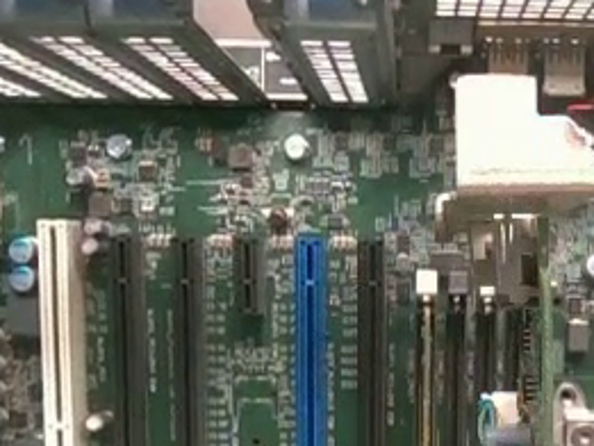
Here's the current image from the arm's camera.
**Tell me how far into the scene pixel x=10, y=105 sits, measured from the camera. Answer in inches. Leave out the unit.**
12.7

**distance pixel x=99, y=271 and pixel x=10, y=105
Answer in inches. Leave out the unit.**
2.4

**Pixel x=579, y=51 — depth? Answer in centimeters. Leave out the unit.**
28.0

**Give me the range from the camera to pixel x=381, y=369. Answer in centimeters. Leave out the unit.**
29.5

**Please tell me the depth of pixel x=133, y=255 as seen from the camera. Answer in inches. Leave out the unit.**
12.1

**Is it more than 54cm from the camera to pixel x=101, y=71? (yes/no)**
No

